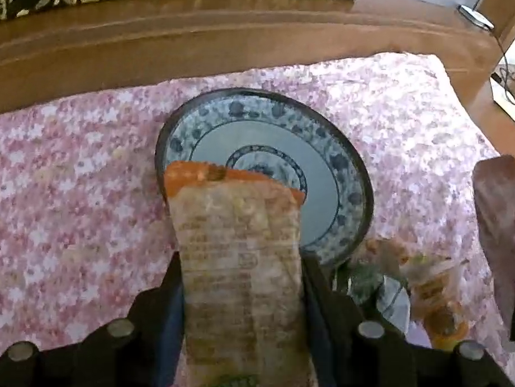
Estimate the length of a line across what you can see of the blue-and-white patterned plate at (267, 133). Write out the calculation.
Physical span ≈ 17.8 cm
Edge pixels: (169, 117), (372, 212)
Apparent span = √((372 - 169)² + (212 - 117)²) = 224 px
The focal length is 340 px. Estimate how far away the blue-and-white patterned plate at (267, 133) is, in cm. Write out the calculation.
Depth = focal length × physical span / apparent span = 340 × 17.8 / 224 = 27.0 cm
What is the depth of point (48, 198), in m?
0.208
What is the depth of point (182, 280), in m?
0.100
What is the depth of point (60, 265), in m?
0.187
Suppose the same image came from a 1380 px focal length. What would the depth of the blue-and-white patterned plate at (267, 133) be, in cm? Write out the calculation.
Depth = focal length × physical span / apparent span = 1380 × 17.8 / 224 = 109.7 cm
